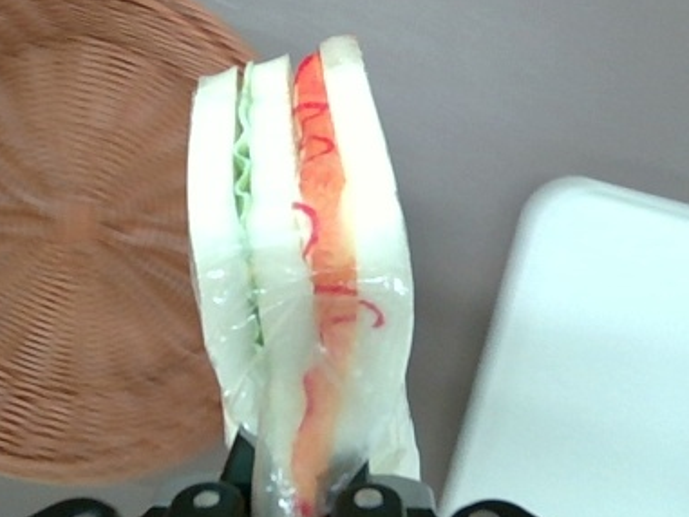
<question>Give me the direct distance from the surface at column 308, row 201 to the surface at column 239, row 337. Answer in inches. Return JSON.</question>
<answer>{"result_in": 1.3}</answer>
<question>Could you estimate how far the surface at column 358, row 22 is from the camera? Answer in inches. Return JSON.</question>
<answer>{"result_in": 16.4}</answer>
<question>is the surface at column 404, row 264 closer than 10 inches to the camera
Return JSON.</question>
<answer>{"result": true}</answer>
<question>delta depth the surface at column 15, row 440 vs the surface at column 239, row 337? Answer in inches. Return JSON.</question>
<answer>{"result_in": 10.8}</answer>
<question>How far into the scene is the surface at column 610, row 65, counting from the camera? Answer in inches. Return JSON.</question>
<answer>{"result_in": 16.4}</answer>
<question>So is the surface at column 478, row 178 further from the camera than 32 inches, would you say? Return JSON.</question>
<answer>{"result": false}</answer>
<question>Along the viewing direction, how far away is the surface at column 308, row 201? Answer in inches. Return JSON.</question>
<answer>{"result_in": 6.1}</answer>
